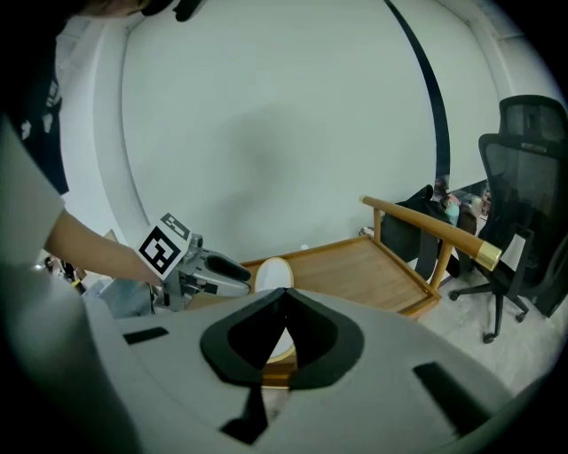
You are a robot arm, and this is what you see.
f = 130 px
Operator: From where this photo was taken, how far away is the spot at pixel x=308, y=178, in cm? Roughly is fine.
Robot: 55 centimeters
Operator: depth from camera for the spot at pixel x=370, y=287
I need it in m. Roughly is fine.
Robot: 0.25 meters
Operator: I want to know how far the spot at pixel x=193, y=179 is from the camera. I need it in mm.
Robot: 514 millimeters
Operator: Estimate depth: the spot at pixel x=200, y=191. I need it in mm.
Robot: 536 millimeters
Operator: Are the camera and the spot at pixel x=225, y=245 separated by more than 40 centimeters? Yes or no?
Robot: yes
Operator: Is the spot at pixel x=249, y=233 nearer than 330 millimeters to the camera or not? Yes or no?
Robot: no
